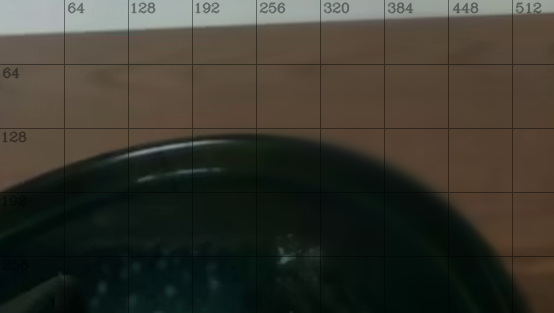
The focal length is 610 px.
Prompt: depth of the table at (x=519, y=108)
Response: 42.8 cm

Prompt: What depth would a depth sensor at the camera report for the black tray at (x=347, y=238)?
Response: 34.9 cm

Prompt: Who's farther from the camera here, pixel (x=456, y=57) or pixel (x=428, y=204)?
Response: pixel (x=456, y=57)

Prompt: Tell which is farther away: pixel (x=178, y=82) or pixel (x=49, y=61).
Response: pixel (x=49, y=61)

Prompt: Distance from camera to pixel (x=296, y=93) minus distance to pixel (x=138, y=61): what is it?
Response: -10.3 cm

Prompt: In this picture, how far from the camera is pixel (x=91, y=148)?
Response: 49.0 cm

